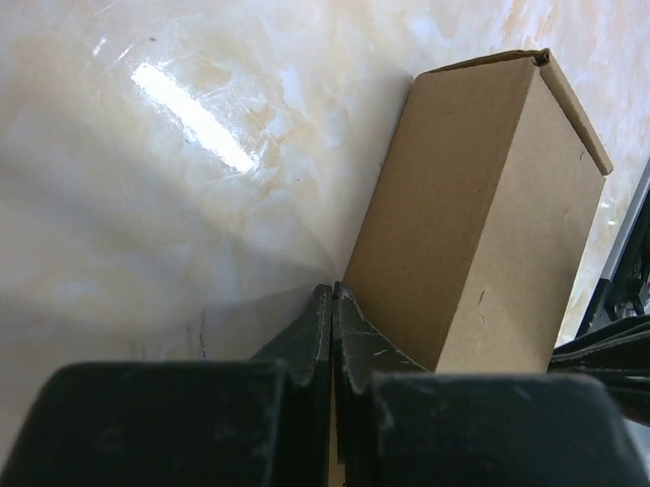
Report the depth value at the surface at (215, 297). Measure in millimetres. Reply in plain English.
Somewhere near 125 mm.
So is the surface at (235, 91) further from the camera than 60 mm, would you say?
yes
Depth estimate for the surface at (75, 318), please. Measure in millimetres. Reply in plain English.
That's 101 mm.
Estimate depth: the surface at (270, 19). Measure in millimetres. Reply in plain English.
Estimated at 120 mm.
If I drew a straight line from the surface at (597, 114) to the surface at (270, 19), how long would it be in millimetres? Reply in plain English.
My estimate is 284 mm.
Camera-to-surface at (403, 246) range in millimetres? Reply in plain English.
141 mm or so.
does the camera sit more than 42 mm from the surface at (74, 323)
yes
